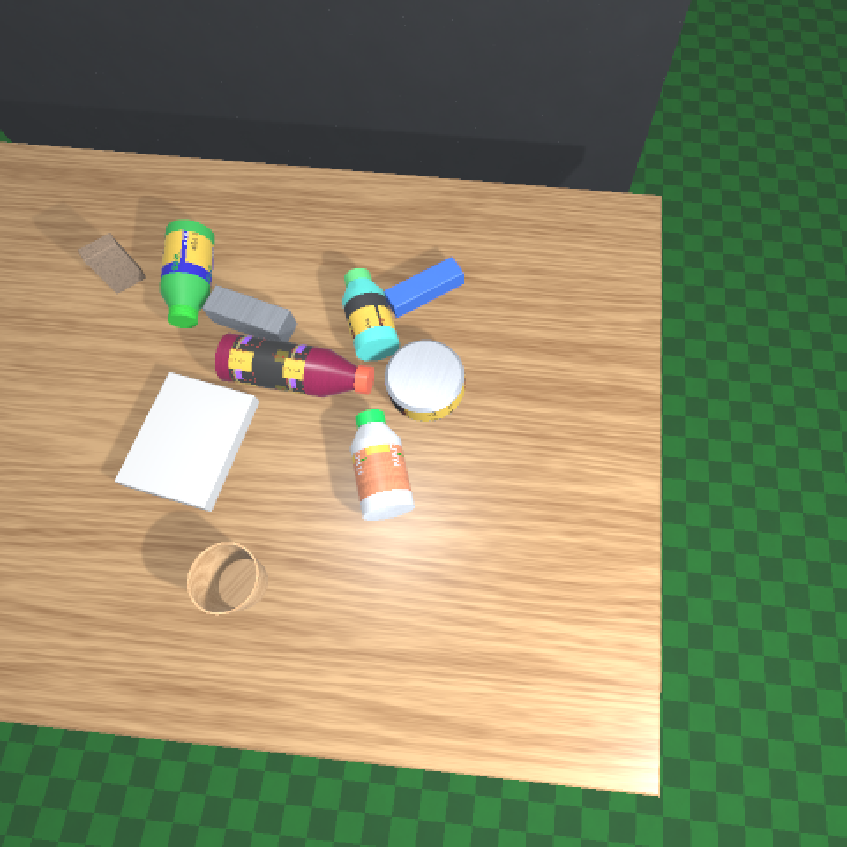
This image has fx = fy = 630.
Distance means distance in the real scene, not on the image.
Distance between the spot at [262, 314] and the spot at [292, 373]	9.0 centimeters
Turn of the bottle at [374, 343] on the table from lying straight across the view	74 deg
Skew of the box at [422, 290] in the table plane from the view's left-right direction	29 deg
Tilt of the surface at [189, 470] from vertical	90 deg
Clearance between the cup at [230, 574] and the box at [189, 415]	5.6 centimeters
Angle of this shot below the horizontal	69 deg
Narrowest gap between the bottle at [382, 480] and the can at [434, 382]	1.5 centimeters
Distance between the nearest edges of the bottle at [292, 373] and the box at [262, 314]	0.7 centimeters
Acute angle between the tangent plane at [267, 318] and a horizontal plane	1 deg
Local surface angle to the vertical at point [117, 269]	0 deg
